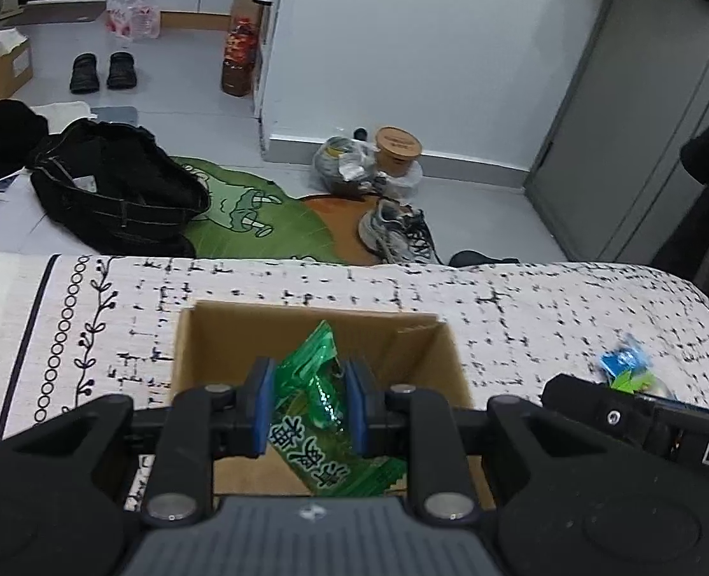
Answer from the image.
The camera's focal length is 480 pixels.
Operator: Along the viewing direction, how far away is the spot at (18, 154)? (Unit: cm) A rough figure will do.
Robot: 96 centimetres
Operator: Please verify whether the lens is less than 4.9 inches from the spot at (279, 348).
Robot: no
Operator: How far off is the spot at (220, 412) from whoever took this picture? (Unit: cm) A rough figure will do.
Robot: 10 centimetres
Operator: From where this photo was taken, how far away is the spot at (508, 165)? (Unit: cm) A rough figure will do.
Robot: 155 centimetres
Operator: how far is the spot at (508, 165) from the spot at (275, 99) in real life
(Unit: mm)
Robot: 826 millimetres
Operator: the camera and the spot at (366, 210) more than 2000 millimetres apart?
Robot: no
